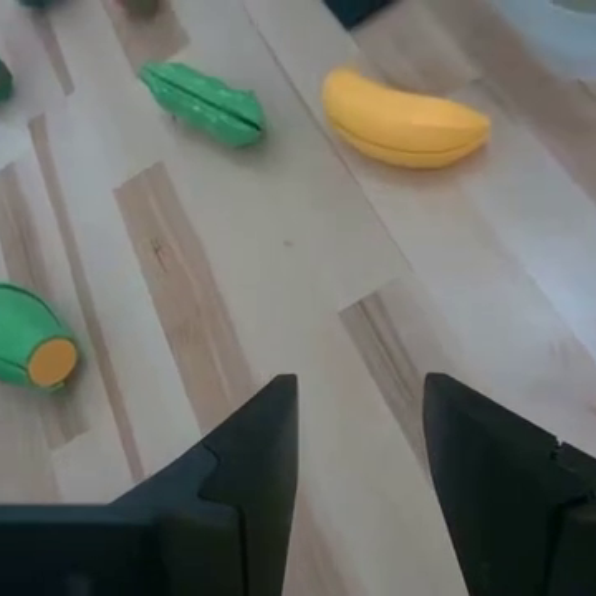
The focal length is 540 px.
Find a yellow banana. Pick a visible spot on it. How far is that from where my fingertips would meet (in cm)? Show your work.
Where the fingertips would meet: pixel (364, 393), depth ~ 10.9 cm
Yellow banana: pixel (418, 131), depth ~ 26.3 cm
Ahead = object depth - fingertip depth = 26.3 - 10.9 = 15.4 cm
Right of the fingertips ~ 4.1 cm
Down from the fingertips ~ -10.1 cm
Straight-line distance = sqrt(ahead**2 + right**2 + down**2) = sqrt(15.4**2 + 4.1**2 + (-10.1)**2) = 18.9 cm
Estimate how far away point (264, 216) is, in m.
0.307
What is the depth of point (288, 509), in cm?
8.6
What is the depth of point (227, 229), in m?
0.311
